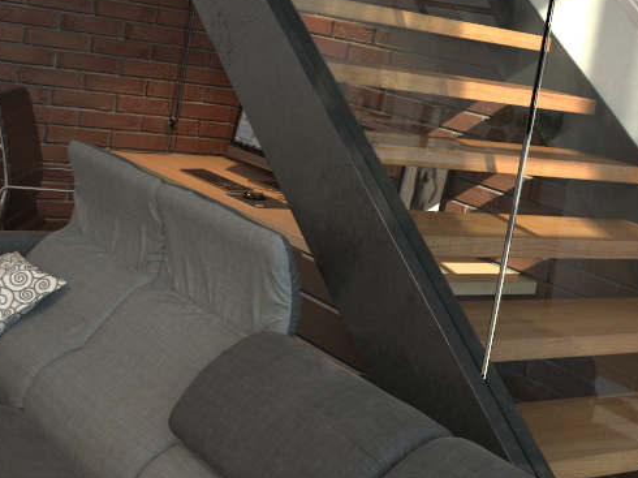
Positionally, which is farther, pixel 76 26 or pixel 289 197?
pixel 76 26

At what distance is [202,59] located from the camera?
17.8 feet

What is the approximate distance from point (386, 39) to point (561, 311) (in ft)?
2.76

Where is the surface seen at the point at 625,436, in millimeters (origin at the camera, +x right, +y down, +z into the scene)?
(564, 364, 2126)

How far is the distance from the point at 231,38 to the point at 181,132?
2.27m

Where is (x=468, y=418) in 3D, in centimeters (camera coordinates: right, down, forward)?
(31, 37, 241)

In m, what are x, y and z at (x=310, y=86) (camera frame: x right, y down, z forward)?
(-0.02, -0.39, 2.91)

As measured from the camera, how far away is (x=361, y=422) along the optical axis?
232cm

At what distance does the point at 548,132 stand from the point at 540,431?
596 millimetres

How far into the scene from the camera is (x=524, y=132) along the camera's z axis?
235 cm

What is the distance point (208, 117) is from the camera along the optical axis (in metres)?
5.53

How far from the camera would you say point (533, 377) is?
232 cm

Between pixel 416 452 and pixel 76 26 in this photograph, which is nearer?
pixel 416 452

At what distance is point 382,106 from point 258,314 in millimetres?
597

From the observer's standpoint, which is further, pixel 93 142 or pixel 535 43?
pixel 93 142

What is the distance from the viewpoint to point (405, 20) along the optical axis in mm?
2673

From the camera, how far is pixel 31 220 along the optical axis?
4.96 m

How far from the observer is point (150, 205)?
329cm

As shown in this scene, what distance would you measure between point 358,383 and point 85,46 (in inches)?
121

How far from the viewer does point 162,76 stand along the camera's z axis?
210 inches

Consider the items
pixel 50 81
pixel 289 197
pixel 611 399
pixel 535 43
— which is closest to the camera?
pixel 611 399

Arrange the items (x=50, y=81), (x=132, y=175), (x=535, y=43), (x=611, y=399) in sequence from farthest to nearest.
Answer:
(x=50, y=81) → (x=132, y=175) → (x=535, y=43) → (x=611, y=399)

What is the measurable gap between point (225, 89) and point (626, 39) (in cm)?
358
